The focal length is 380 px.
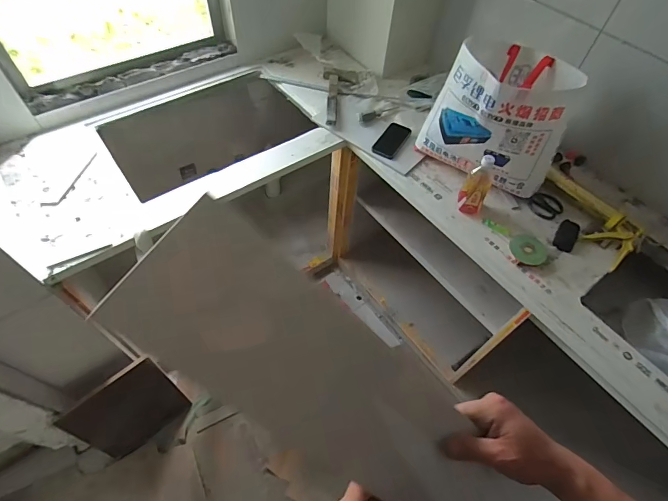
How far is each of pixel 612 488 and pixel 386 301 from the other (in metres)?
1.41

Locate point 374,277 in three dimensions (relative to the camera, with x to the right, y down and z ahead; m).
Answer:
(0.195, 0.130, 1.825)

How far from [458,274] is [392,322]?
0.50 meters

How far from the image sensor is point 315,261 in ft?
6.27

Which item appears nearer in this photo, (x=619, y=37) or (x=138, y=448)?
(x=619, y=37)

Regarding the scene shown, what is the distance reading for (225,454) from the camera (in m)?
1.46

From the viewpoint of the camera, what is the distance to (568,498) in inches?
16.44

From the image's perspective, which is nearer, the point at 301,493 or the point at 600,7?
the point at 600,7

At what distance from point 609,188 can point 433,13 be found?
87.8 cm

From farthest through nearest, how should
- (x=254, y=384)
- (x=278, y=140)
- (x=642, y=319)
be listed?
(x=278, y=140), (x=254, y=384), (x=642, y=319)

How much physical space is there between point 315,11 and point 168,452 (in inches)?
74.71

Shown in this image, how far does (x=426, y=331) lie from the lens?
172.0cm

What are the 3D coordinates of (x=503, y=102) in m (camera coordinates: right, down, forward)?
(0.409, -0.357, 0.908)

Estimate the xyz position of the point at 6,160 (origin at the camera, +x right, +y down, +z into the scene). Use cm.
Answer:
(-101.9, -28.2, 117.1)

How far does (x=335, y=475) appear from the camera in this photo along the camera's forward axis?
4.721 feet

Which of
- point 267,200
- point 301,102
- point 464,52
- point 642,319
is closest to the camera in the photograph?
point 464,52

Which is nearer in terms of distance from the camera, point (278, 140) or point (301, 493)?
point (301, 493)

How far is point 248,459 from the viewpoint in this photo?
1.45 metres

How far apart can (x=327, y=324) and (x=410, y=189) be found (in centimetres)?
71.5

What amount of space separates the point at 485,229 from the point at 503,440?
0.74 m

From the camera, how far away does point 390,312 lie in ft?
5.93

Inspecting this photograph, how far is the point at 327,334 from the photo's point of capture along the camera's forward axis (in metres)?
1.59

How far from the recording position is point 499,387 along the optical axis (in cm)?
139.0
